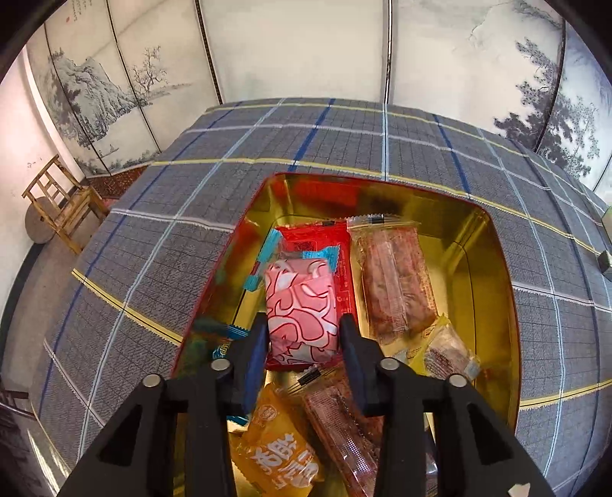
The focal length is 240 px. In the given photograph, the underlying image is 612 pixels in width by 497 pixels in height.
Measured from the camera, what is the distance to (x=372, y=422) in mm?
86

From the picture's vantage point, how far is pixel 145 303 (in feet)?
0.56

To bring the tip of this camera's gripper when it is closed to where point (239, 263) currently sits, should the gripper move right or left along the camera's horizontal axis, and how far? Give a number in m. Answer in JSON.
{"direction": "left", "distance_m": 0.043}

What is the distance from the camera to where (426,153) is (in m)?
0.27

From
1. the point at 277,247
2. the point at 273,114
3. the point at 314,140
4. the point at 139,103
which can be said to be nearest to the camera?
the point at 277,247

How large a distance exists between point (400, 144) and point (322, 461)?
347 mm

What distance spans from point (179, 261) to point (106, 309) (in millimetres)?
99

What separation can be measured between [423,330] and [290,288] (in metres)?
0.08

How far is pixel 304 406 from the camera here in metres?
0.10

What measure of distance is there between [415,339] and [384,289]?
37 mm

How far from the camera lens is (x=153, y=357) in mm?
143

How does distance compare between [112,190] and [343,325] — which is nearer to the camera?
[343,325]

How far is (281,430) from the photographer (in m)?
0.09

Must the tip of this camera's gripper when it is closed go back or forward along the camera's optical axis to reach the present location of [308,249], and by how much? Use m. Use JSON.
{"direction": "forward", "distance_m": 0.038}

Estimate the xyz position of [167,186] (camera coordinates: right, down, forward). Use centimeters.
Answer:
(-18.4, -9.8, 26.6)

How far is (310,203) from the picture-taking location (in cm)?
18.7

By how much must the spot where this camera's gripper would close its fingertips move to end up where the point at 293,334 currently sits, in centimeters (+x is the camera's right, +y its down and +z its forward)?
(-0.5, -0.1, -2.8)

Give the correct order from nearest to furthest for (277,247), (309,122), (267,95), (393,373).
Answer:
(393,373), (277,247), (309,122), (267,95)

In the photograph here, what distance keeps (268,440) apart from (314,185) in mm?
166

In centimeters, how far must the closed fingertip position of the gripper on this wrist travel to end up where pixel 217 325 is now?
5.3

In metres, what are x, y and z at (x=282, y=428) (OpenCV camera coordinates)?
(-0.010, 0.081, 0.092)

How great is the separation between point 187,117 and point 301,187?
2.680 feet

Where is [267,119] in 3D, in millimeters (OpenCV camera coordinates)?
(-64, -242, 352)

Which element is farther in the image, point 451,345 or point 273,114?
point 273,114

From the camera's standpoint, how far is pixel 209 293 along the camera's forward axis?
0.392ft

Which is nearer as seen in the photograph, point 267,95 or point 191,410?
point 191,410

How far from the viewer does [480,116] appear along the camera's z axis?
412 millimetres
